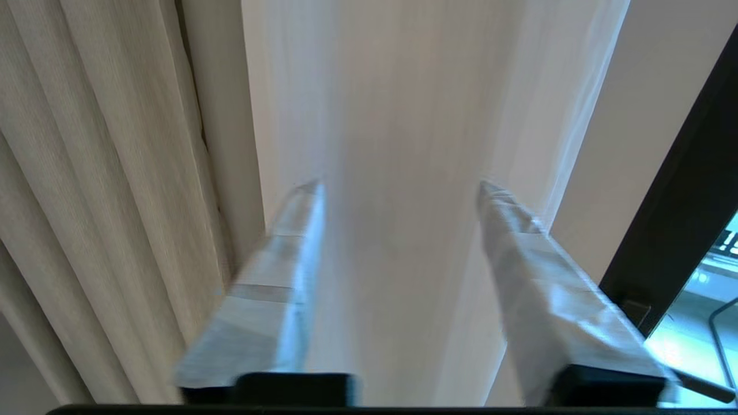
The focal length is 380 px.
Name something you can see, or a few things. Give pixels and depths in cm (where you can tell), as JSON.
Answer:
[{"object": "beige curtains", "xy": [104, 173], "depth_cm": 32.6}, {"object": "pale sheer panel", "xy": [398, 115]}]

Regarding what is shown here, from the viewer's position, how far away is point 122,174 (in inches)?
12.88

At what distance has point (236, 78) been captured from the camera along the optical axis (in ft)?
1.022

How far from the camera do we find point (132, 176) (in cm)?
32.5

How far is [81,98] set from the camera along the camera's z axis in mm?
295

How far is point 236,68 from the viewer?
0.308 meters
